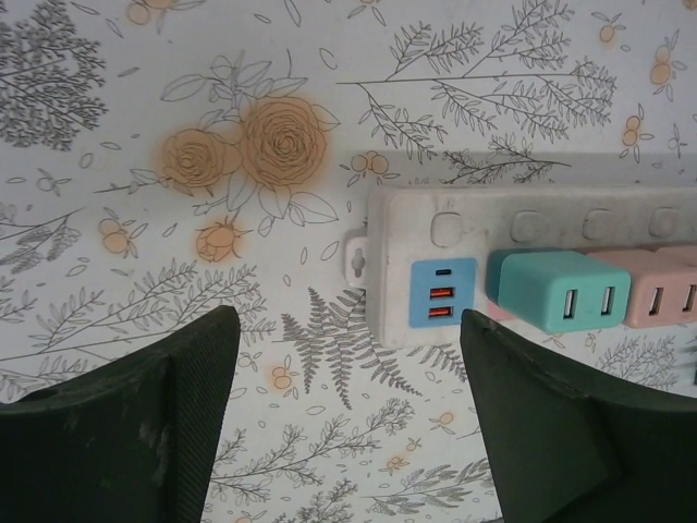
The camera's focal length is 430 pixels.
Follow the gripper's pointing line: does it get within 3 cm of the blue USB block at [441, 291]? True or false?
false

Which way to the socket strip at [417, 223] from the tool tip, left or right?
That's right.

What's the remaining forward stroke to the blue USB block at [441, 291]?
Approximately 4.2 cm.

